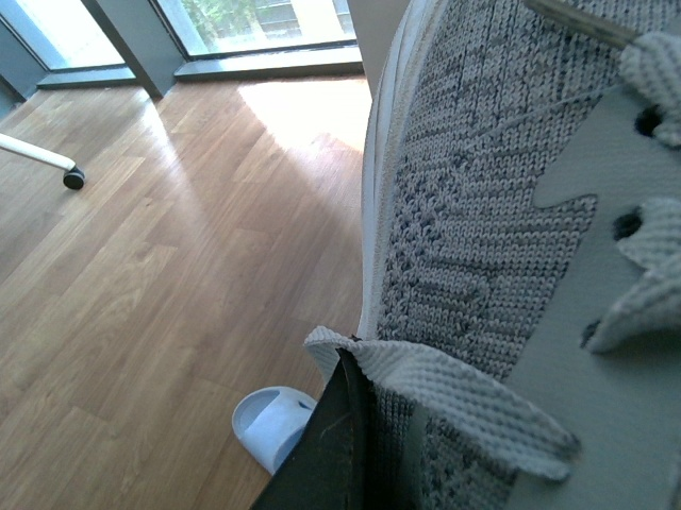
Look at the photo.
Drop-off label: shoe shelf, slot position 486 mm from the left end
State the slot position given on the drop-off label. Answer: 486 mm
please estimate depth for the surface at (143, 442)
Measure in inches. Answer in JSON. Answer: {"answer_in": 25.3}
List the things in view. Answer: grey knit shoe-like item, laces, white rounded object, black caster, wood floor, windows
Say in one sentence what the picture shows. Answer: The picture shows a close-up of a grey knit, laced item, probably a shoe, above a wooden floor in a room with windows.
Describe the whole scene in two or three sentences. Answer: A grey knit item that looks like a shoe, with pale laces, fills the right side of the view very close to the camera. Behind it is a wood-plank floor with a white rounded object lying on it and a white leg ending in a black caster at the left. Daylight comes through windows at the top and reflects off the floor.
